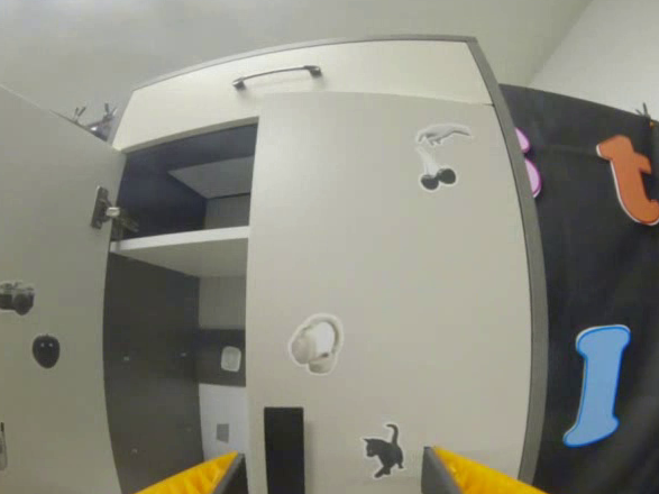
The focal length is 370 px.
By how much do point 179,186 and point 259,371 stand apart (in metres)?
0.471

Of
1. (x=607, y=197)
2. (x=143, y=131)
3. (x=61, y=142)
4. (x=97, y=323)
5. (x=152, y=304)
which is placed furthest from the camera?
(x=607, y=197)

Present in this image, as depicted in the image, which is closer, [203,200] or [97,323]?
[97,323]

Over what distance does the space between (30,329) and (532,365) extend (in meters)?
0.521

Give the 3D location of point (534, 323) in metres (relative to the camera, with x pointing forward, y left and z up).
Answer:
(0.296, -0.196, -0.075)

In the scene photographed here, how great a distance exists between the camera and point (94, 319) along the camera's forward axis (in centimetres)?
39.2

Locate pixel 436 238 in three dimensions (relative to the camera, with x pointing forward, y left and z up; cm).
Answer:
(32.3, -9.8, 1.1)

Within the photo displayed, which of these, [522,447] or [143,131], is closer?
[522,447]

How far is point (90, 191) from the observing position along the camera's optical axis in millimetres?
401

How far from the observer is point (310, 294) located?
309 millimetres

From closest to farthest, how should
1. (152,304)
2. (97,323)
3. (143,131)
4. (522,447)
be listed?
(522,447) < (97,323) < (143,131) < (152,304)

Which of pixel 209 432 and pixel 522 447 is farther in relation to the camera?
pixel 209 432

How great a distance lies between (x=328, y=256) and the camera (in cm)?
31.8

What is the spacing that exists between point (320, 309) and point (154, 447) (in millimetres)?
429

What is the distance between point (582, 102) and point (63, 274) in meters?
1.175

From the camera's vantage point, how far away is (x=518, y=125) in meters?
0.739

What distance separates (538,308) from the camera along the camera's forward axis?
0.300m

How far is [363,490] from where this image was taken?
25.4 cm

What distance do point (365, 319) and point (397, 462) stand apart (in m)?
0.152

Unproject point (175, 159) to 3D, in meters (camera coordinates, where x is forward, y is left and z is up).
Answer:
(0.514, 0.235, 0.161)

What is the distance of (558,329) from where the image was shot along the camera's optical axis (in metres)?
0.623

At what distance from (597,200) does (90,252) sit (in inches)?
37.54

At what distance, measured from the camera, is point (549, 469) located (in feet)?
1.858
